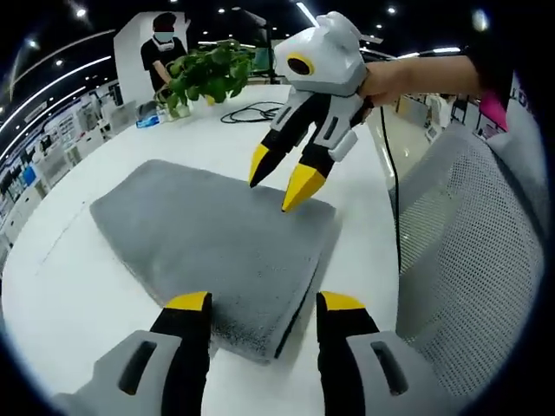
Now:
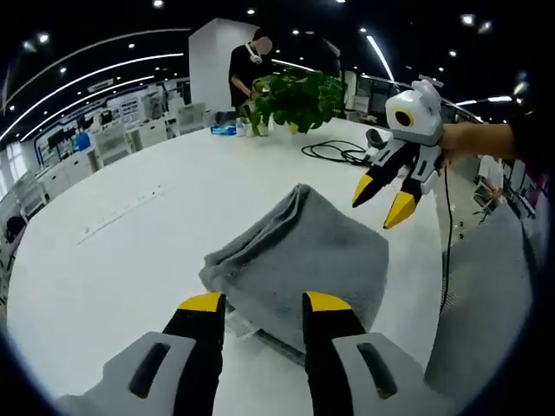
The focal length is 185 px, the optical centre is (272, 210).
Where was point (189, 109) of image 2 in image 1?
[121, 111]
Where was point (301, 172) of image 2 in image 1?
[215, 140]
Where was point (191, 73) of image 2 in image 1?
[118, 74]
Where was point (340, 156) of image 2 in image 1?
[260, 116]
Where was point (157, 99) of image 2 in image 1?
[90, 109]
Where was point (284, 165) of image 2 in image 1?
[200, 138]
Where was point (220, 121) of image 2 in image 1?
[142, 113]
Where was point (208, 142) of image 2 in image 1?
[135, 136]
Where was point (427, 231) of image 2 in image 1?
[362, 170]
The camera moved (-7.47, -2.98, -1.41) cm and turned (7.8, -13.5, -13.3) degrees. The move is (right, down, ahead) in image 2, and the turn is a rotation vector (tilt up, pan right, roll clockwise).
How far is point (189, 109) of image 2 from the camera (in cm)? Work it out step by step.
Same point in image 1: (121, 111)
Lens distortion: too large to triangulate
Estimated depth ≈ 221.6 cm
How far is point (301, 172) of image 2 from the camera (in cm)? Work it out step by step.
Same point in image 1: (215, 140)
Lens distortion: too large to triangulate
Estimated depth ≈ 46.2 cm
